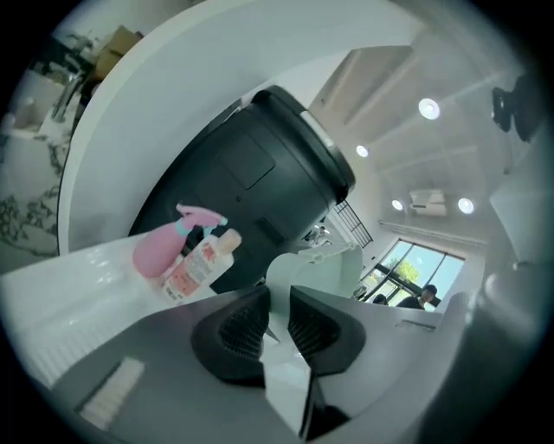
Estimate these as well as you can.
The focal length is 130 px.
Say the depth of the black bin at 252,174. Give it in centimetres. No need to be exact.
37 cm
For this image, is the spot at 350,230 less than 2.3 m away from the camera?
no
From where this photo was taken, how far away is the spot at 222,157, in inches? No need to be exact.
14 in
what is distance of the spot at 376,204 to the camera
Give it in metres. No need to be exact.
5.10 m
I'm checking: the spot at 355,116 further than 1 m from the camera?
yes
